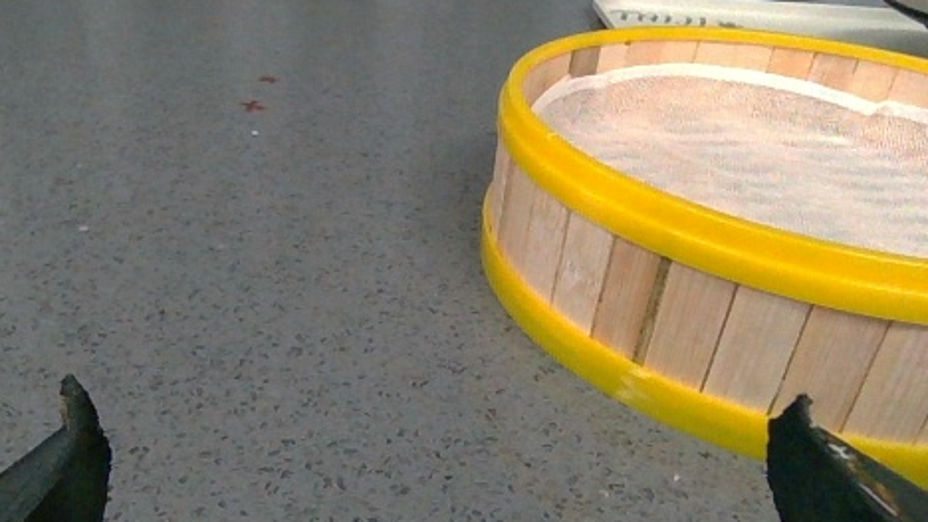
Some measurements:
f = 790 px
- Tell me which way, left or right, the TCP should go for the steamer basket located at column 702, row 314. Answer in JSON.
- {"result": "right"}
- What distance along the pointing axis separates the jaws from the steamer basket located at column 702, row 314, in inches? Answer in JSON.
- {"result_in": 4.0}
